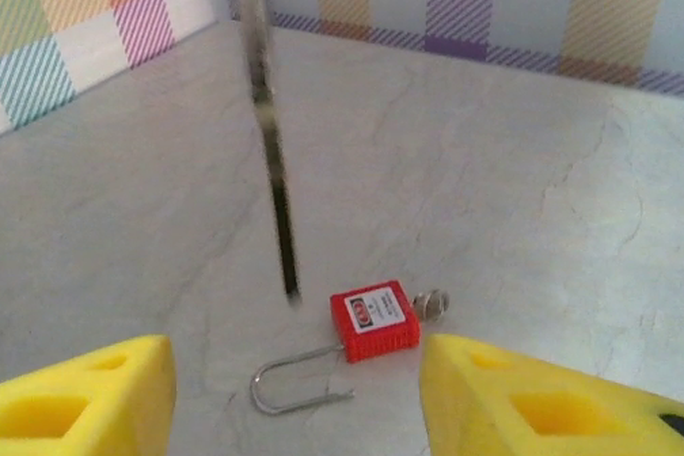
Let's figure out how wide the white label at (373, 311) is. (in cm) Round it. Probably around 3 centimetres.
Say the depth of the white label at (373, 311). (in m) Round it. Looks like 0.32 metres.
